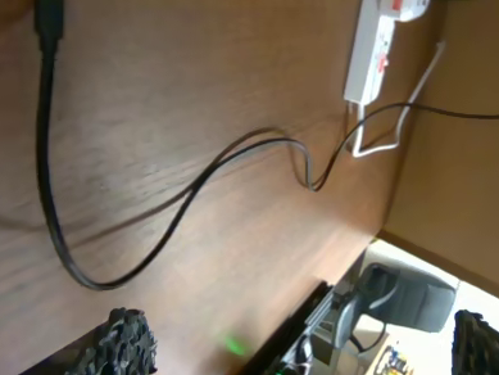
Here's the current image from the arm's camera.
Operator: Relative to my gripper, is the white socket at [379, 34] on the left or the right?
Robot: right
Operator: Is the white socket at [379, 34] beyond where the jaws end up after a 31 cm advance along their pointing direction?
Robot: Yep
